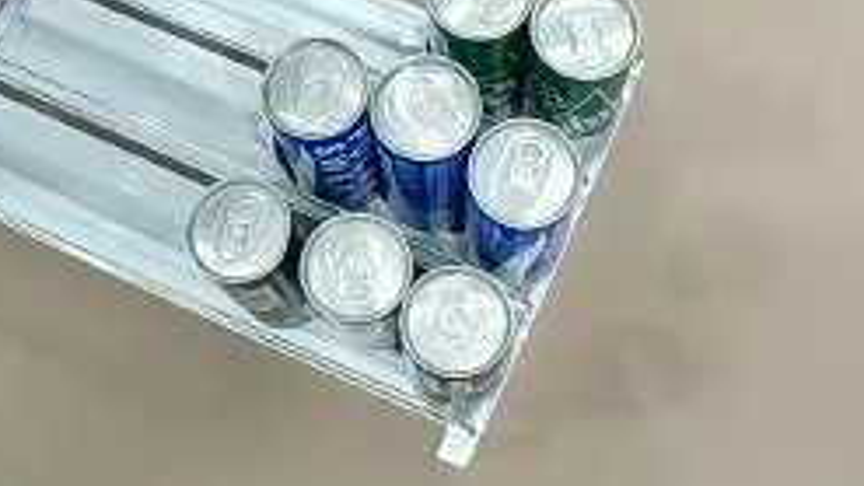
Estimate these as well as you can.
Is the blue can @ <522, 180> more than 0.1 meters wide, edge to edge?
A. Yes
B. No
B. No
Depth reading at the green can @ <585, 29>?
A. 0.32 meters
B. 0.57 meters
B. 0.57 meters
